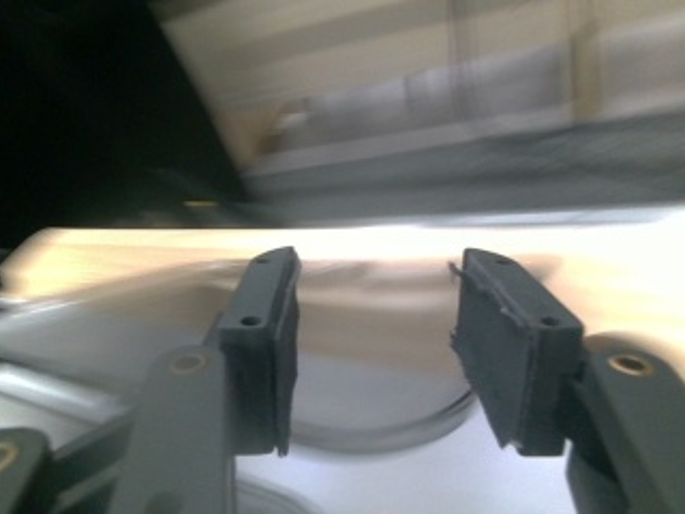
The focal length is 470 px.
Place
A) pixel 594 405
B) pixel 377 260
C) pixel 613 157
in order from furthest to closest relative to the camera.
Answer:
pixel 613 157
pixel 377 260
pixel 594 405

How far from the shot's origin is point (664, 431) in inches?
2.04

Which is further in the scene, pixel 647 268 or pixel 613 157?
pixel 613 157

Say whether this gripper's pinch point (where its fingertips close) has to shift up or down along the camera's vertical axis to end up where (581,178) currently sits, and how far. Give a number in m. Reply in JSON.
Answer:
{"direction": "up", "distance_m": 0.196}

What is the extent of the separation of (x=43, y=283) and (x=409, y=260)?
348 mm

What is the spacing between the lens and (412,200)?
1.325 meters

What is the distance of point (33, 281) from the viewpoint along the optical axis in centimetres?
42.9

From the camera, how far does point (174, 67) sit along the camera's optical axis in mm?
1089

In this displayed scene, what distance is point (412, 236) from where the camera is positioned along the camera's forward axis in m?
0.270

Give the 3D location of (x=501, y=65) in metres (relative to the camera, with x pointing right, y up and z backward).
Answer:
(0.535, 0.643, -1.558)

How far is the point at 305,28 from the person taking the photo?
1.285 m

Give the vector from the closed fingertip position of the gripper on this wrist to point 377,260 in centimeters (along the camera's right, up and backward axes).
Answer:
(1.2, 0.4, -15.2)

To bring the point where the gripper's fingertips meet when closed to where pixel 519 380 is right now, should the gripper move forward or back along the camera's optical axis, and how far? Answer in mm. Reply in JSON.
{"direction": "back", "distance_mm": 40}

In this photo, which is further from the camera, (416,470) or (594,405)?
(416,470)

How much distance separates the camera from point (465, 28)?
1133 millimetres

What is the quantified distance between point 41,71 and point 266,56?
0.597m

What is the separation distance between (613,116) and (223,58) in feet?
3.732

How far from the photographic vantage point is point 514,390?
7.4cm

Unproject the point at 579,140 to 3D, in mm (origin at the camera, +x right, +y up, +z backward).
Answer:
(617, 304, -1212)

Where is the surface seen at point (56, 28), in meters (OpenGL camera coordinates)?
(-0.694, 0.555, -1.113)

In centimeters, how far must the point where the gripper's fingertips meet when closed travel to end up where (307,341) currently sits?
12.7

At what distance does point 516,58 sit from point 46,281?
1.573m

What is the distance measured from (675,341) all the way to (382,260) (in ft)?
0.455

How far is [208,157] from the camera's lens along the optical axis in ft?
4.274

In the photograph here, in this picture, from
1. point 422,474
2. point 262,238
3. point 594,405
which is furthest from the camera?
point 262,238

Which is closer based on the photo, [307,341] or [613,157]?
[307,341]

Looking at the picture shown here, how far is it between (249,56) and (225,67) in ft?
0.340
